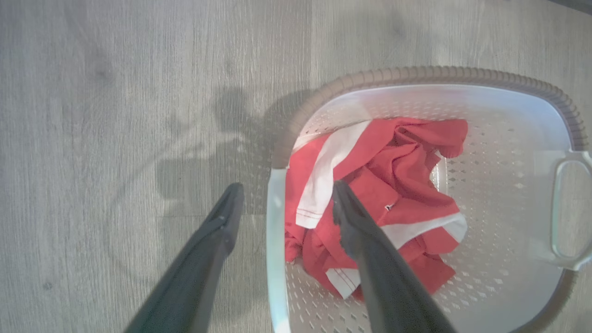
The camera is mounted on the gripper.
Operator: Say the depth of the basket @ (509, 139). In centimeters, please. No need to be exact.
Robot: about 24 centimeters
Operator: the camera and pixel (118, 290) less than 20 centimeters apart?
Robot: no
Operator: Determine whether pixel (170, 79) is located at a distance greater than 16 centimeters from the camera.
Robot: yes
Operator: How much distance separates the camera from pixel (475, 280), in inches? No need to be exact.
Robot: about 10 inches
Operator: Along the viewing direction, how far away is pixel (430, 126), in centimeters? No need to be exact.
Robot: about 27 centimeters
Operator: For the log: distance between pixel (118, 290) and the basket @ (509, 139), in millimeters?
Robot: about 479 millimeters
